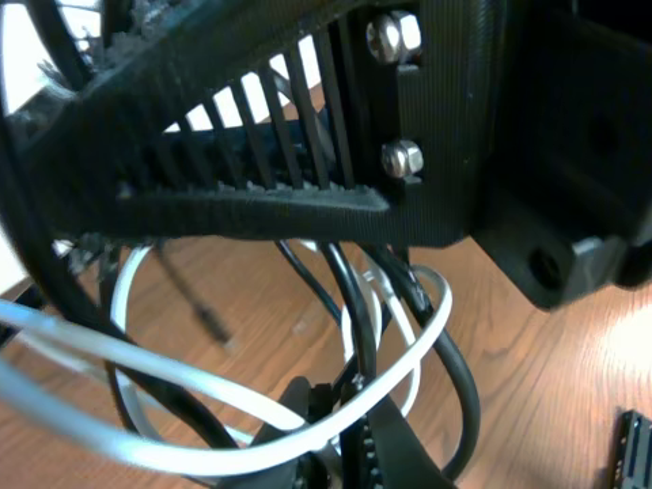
- camera depth of the point at (387, 429): 71 mm
- camera depth of the point at (561, 398): 601 mm
- camera depth of the point at (409, 463): 62 mm
- camera depth of the point at (328, 82): 76 mm
